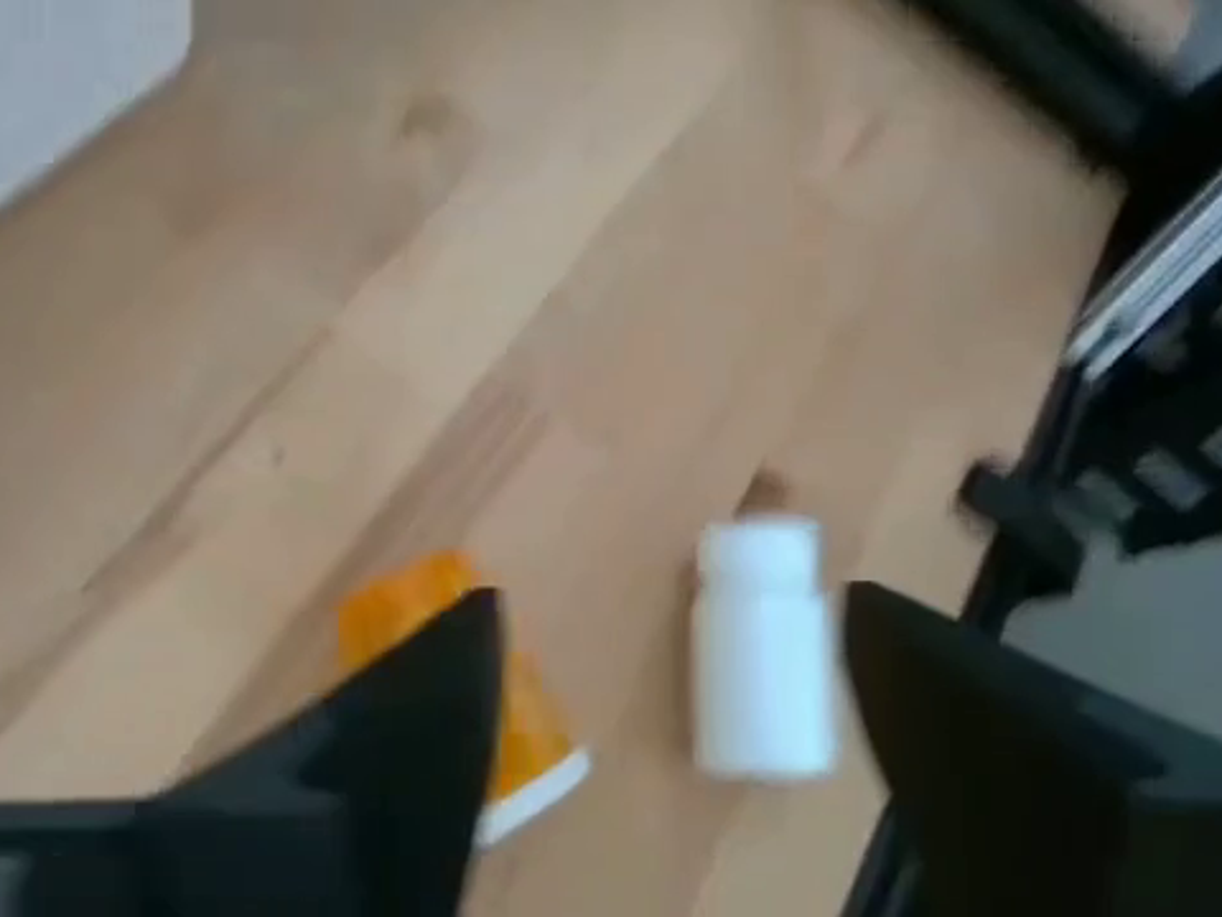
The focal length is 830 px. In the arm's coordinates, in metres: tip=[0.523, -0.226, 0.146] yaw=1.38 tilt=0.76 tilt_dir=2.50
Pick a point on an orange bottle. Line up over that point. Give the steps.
Orange bottle: pixel (403, 602)
Spot straight below the gripper: (440, 682)
Offset right in the picture ≈ -0.016 m
Offset up in the picture ≈ 0.018 m
Picture right, in the arm's axes = (cos(yaw), sin(yaw)) = (cos(1.38), sin(1.38)) = (0.190, 0.982)
Picture up, in the arm's axes = (-sin(yaw), cos(yaw)) = (-0.982, 0.190)
Move = offset right × picture right + offset up × picture up = -0.016 × (0.190, 0.982) + 0.018 × (-0.982, 0.190) = (-0.021, -0.012) m
Target = tip + move = (0.523, -0.226) + (-0.021, -0.012) = (0.502, -0.238) m
Distance to move = √((-0.021)² + (-0.012)²) = 0.024 m
Lined up already (within 0.02 m)? 0.024 ≥ 0.02, so no
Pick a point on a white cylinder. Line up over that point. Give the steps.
White cylinder: pixel (759, 645)
Spot straight below the gripper: (440, 682)
Offset right in the picture ≈ 0.089 m
Offset up in the picture ≈ 0.011 m
Picture right, in the arm's axes = (cos(yaw), sin(yaw)) = (cos(1.38), sin(1.38)) = (0.190, 0.982)
Picture up, in the arm's axes = (-sin(yaw), cos(yaw)) = (-0.982, 0.190)
Move = offset right × picture right + offset up × picture up = 0.089 × (0.190, 0.982) + 0.011 × (-0.982, 0.190) = (0.006, 0.089) m
Target = tip + move = (0.523, -0.226) + (0.006, 0.089) = (0.529, -0.137) m
Distance to move = √(0.006² + 0.089²) = 0.089 m
Lined up already (within 0.02 m)? 0.089 ≥ 0.02, so no
